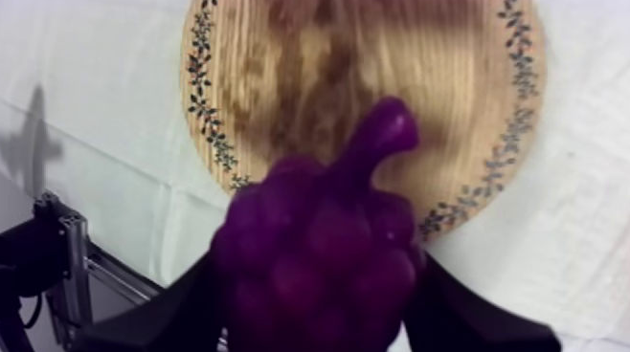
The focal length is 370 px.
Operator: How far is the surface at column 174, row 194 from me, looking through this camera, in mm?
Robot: 361
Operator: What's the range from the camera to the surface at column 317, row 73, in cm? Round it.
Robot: 29
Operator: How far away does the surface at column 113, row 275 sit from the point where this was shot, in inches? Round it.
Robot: 17
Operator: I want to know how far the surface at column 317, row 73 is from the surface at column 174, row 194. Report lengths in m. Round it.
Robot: 0.19
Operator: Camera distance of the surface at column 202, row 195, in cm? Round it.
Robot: 35
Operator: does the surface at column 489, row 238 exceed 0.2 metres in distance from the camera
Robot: yes
